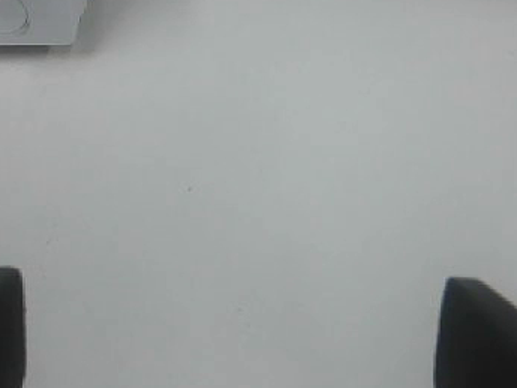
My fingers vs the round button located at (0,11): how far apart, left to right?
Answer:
Left by 146 millimeters
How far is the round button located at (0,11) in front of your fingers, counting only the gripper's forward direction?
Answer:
384 millimeters
